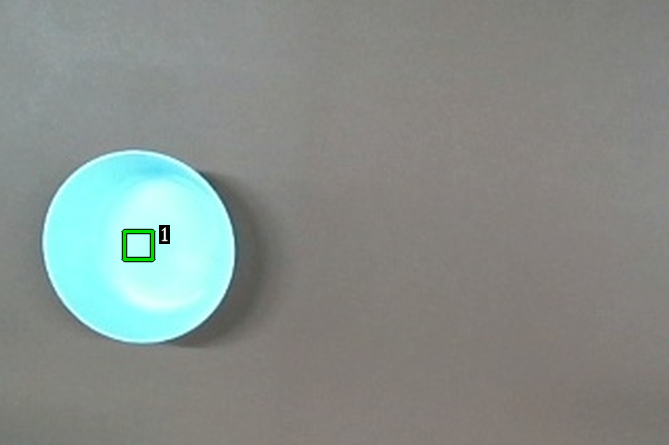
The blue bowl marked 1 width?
11.8 centimetres
